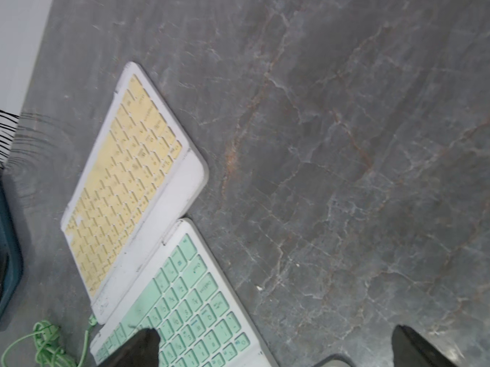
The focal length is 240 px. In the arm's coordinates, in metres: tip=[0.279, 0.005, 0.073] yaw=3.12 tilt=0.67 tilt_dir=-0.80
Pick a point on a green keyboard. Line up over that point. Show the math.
Green keyboard: pixel (183, 305)
Where the gripper would land: (329, 288)
Error right in the picture ≈ -0.131 m
Error up in the picture ≈ -0.036 m
Picture right, in the arm's axes = (cos(yaw), sin(yaw)) = (cos(3.12), sin(3.12)) = (-1.000, 0.022)
Picture up, in the arm's axes = (-sin(yaw), cos(yaw)) = (-0.022, -1.000)
Move = error right × picture right + error up × picture up = -0.131 × (-1.000, 0.022) + (-0.036) × (-0.022, -1.000) = (0.132, 0.033) m
New position = tip + move = (0.279, 0.005) + (0.132, 0.033) = (0.411, 0.038) m
Length of the move = √(0.132² + 0.033²) = 0.136 m
Lined up before the move (within 0.02 m)? 0.136 ≥ 0.02, so no
